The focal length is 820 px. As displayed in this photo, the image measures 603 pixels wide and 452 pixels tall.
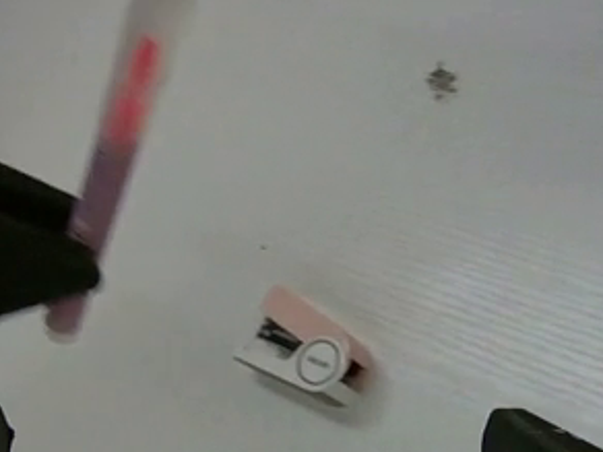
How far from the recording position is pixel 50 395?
1.519ft

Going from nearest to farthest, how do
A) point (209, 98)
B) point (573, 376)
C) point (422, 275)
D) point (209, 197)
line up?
point (573, 376)
point (422, 275)
point (209, 197)
point (209, 98)

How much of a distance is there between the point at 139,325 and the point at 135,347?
1.3cm

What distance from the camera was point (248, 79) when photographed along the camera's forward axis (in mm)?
495

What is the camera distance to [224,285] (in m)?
0.43

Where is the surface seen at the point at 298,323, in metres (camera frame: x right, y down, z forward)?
(-0.002, 0.045, 0.373)

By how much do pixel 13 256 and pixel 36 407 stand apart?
0.952 feet

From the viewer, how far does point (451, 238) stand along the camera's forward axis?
38.0cm

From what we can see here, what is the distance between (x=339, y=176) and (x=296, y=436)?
0.14 meters

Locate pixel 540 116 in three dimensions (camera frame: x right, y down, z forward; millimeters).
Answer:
(108, -49, 386)

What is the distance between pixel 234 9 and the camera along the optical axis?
53.1cm

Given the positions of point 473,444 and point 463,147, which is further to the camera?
point 463,147

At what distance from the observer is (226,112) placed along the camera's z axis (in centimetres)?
49.2

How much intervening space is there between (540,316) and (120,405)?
22.5 cm

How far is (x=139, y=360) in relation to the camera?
0.44 m

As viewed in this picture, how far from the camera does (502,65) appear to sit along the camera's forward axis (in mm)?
409

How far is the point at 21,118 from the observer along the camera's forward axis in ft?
1.98

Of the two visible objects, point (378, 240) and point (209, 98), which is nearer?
point (378, 240)

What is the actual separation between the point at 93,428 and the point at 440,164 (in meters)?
0.23

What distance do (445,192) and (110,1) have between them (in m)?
0.34

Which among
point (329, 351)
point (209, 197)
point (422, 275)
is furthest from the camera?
point (209, 197)

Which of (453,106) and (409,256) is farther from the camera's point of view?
(453,106)

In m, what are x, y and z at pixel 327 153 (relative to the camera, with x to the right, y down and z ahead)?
(0.013, -0.037, 0.440)
